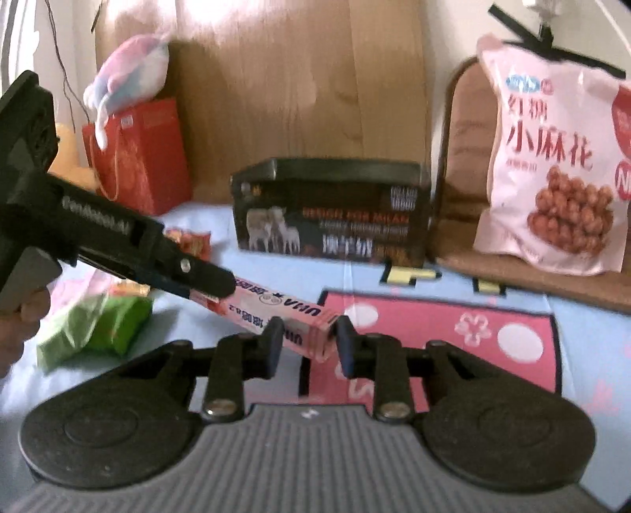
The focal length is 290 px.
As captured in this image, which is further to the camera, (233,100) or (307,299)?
(233,100)

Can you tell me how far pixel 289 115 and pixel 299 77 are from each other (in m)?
0.058

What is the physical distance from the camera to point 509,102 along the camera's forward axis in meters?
0.201

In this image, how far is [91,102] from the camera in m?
0.379

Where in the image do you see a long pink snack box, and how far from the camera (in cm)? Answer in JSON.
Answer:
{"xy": [276, 306], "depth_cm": 13.6}

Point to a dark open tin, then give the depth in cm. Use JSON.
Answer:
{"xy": [331, 213], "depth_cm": 26.8}

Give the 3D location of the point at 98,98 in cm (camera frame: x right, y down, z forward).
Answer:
(-33.9, -25.0, 33.6)

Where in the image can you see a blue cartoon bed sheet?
[584,336]

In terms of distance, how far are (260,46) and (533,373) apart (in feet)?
1.564

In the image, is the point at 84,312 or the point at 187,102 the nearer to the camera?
the point at 84,312

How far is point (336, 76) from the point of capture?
0.327 m

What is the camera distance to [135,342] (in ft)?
0.646

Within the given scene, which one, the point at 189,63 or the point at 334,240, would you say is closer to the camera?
the point at 334,240

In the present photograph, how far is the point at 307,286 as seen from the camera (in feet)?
0.831

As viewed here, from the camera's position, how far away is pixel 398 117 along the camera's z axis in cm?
32.9

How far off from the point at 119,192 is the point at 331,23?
44.6 cm

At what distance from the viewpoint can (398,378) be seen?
67 mm

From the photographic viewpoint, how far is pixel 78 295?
0.253m

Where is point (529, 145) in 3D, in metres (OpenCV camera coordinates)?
(0.204, -0.099, 0.201)

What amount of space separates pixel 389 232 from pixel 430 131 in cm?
17.0
